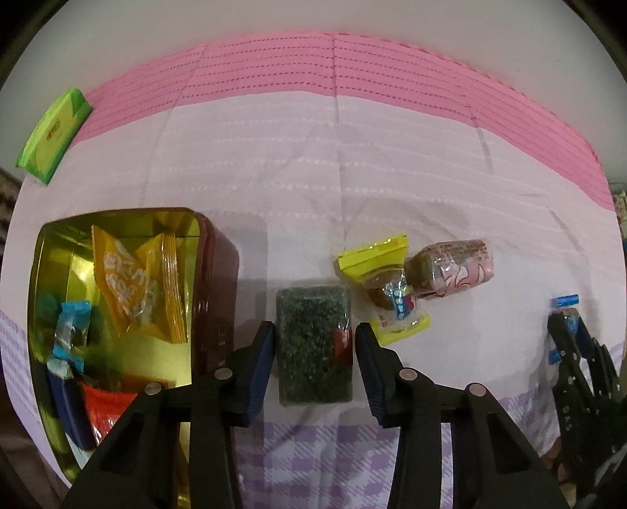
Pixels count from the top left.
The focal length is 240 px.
(1) What depth does the camera see point (216, 324) at? (in millimeters)
Solution: approx. 106 mm
(2) depth from camera for point (216, 327)
(in millimeters)
Solution: approx. 106 mm
(3) What's the depth of point (337, 368) in this frame? (in millimeters)
Solution: approx. 106 mm
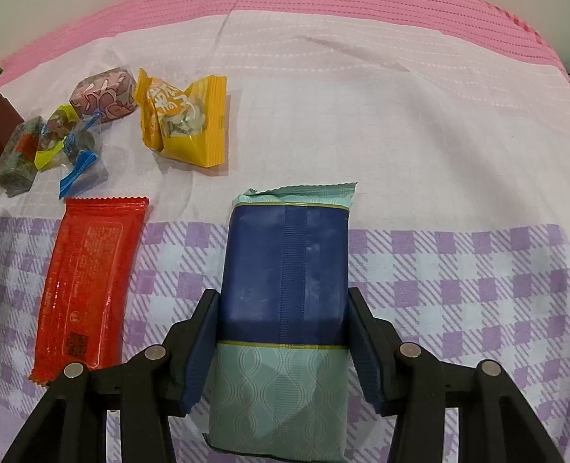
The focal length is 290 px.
(4) What depth does the camera see point (373, 246) at? (in millimeters)
Solution: approx. 132 mm
(5) depth from camera for point (83, 62)
(in millimeters)
Solution: approx. 222 mm
(6) What's the depth of point (504, 156) in this frame? (in millimeters)
Solution: approx. 151 mm
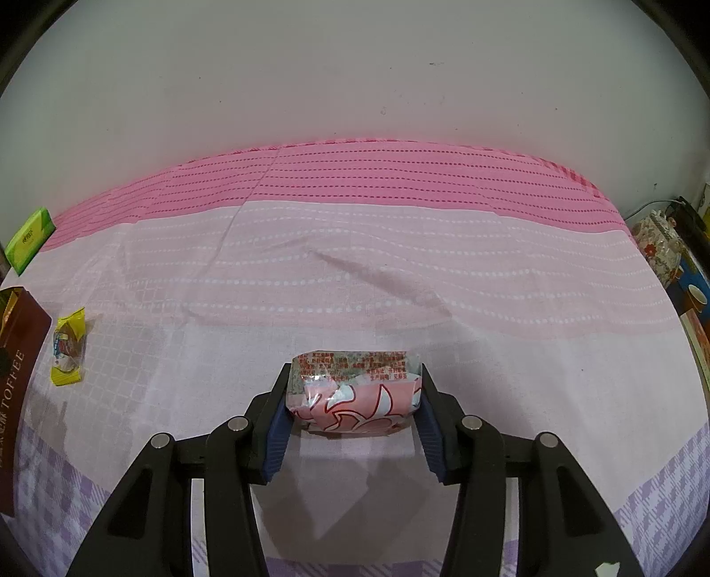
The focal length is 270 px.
(7) What depth does the camera see point (258, 326) at? (in millimeters)
Solution: approx. 141 mm
(8) depth from camera for point (215, 278)
(in millimeters)
Solution: approx. 163 mm
(9) What's the depth of point (311, 372) in this frame? (in millimeters)
Solution: approx. 94 mm
